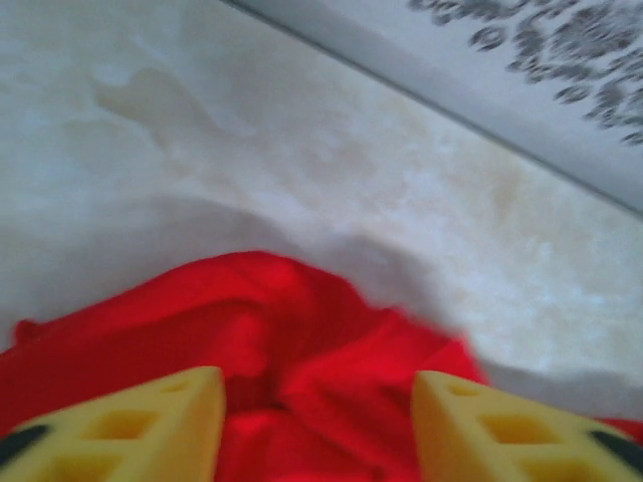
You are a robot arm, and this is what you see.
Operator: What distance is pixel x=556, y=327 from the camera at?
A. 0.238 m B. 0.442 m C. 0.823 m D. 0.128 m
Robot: A.
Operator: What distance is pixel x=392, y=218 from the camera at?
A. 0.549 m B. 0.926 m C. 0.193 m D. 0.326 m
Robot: C.
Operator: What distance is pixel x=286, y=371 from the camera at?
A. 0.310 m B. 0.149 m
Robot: B.
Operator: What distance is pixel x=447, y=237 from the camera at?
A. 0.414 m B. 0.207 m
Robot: B.
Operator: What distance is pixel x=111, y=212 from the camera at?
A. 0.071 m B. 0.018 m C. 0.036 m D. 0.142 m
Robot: D.
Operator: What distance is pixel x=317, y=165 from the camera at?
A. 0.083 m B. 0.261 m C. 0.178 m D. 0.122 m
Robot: C.
